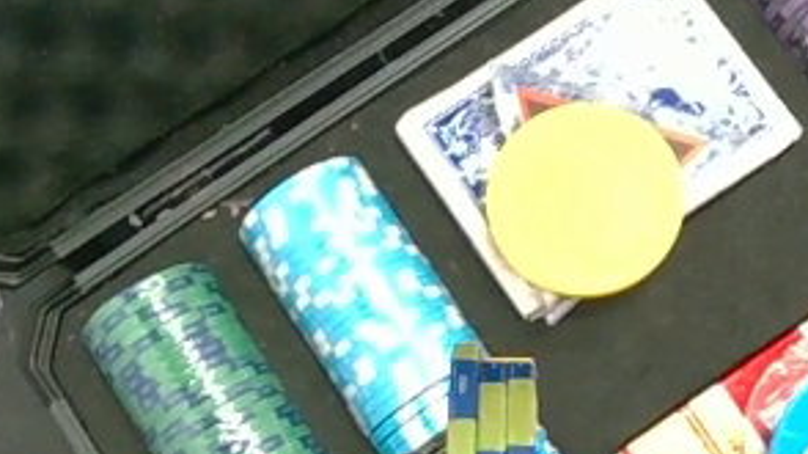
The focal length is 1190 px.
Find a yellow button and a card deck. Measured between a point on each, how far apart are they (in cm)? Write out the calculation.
Yellow button: at (584, 199), depth ≈ 30.2 cm
Card deck: at (685, 53), depth ≈ 32.2 cm
Offset in the image plane ≈ 5.1 cm
Depth offset = 32.2 − 30.2 = 2.0 cm
Straight-line distance = √(offset in the image plane² + depth offset²) = √(5.1² + 2.0²) = 5.5 cm
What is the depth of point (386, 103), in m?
0.330
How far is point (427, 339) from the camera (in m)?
0.306
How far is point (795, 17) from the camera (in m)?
0.320
